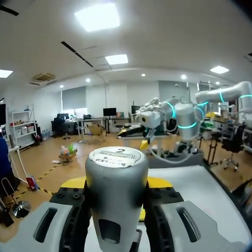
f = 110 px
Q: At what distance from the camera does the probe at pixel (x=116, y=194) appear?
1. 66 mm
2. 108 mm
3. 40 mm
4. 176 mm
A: 1.
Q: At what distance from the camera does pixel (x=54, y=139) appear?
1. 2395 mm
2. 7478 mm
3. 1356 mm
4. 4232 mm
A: 4.
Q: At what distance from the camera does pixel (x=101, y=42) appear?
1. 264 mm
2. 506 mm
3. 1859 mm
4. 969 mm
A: 3.
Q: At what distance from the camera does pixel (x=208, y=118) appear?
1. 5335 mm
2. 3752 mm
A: 2.
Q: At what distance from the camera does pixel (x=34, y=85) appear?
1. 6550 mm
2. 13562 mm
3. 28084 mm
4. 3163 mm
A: 4.
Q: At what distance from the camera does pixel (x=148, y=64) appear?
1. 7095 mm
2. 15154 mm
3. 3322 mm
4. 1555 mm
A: 3.
